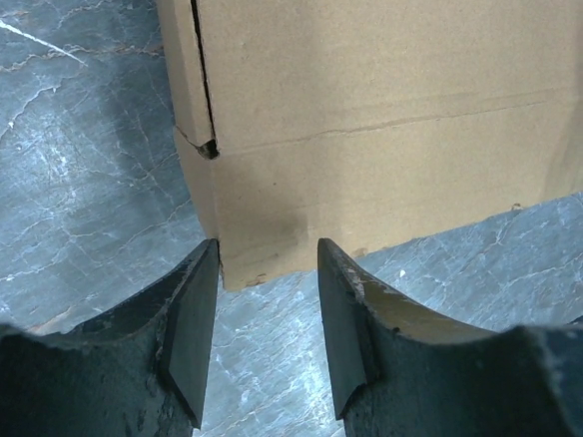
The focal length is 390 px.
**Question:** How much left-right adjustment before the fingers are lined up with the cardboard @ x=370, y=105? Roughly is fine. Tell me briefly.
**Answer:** Best guess: 0.04 m right.

